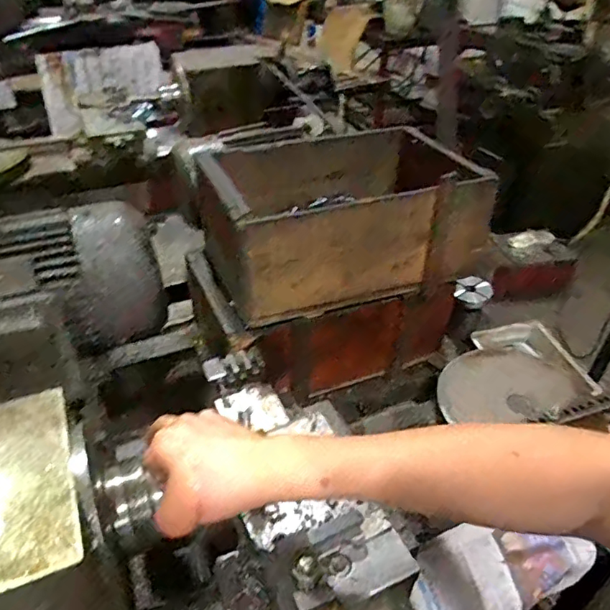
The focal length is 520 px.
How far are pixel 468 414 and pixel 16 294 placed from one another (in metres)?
0.539

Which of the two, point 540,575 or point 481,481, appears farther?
point 540,575

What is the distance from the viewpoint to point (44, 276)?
61.1 cm

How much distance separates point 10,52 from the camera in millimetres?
2402

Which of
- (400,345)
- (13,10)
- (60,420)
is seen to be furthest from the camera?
(13,10)

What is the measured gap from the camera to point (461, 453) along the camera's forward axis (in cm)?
33.0

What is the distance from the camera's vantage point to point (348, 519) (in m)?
0.421

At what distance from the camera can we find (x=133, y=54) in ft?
8.462

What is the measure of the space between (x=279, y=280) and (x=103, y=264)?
218mm

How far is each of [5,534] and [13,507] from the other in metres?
0.018

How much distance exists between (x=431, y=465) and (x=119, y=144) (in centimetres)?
101.8

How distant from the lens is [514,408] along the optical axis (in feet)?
2.047

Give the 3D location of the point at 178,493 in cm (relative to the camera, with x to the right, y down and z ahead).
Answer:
(-8.7, 13.0, 35.5)

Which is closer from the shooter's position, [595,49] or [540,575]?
[540,575]

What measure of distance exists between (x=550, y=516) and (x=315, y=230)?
0.404m

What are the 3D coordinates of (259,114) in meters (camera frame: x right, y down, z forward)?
(-0.111, -0.465, 1.289)

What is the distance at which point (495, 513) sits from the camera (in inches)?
13.04

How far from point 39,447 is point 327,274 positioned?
398 millimetres

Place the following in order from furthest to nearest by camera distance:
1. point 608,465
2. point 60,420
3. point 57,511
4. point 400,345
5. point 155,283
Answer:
point 400,345 > point 155,283 > point 60,420 > point 57,511 > point 608,465

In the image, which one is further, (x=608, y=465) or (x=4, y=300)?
(x=4, y=300)

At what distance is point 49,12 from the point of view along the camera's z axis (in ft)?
7.890

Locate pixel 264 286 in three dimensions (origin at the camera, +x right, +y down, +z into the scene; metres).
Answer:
(-0.049, -0.023, 0.637)

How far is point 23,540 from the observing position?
1.062 feet
